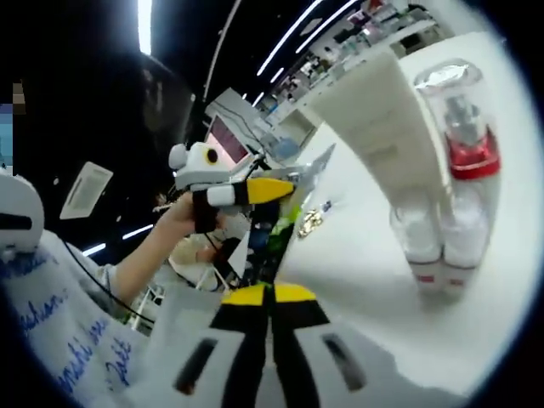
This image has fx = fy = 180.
From where the picture was taken, the point at 198,324 is about 20.8 centimeters away.
From where the picture was taken, the point at 354,135 is about 8.8 centimeters away.
From where the picture was taken, the point at 240,192 is about 19.8 centimeters away.
From where the picture was taken, the point at 241,125 is about 422.7 centimeters away.
From where the picture was taken, the point at 327,99 is about 8.1 centimeters away.
From where the picture was taken, the point at 245,109 is about 437.0 centimeters away.
The Euclidean distance from the point at 241,125 to the point at 155,78 measures 411.8 centimeters.
